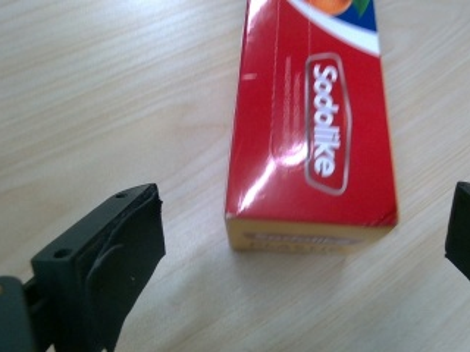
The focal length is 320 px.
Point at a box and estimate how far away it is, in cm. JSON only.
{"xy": [291, 201], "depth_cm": 10.2}
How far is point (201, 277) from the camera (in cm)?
13.2
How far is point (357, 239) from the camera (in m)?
0.117
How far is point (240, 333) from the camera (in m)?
0.126
